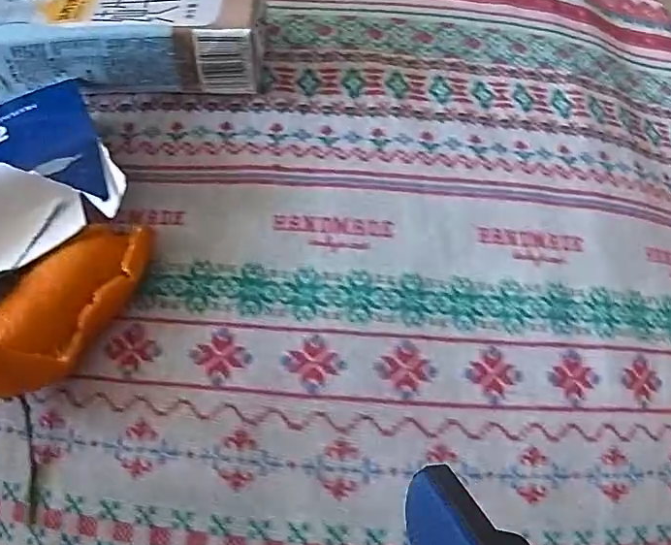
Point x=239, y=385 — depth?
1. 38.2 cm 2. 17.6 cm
2.
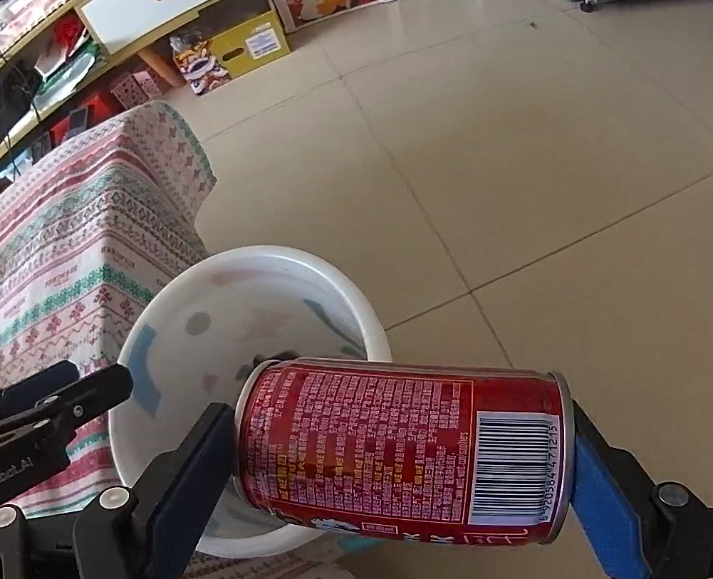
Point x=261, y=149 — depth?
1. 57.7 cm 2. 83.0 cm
2.
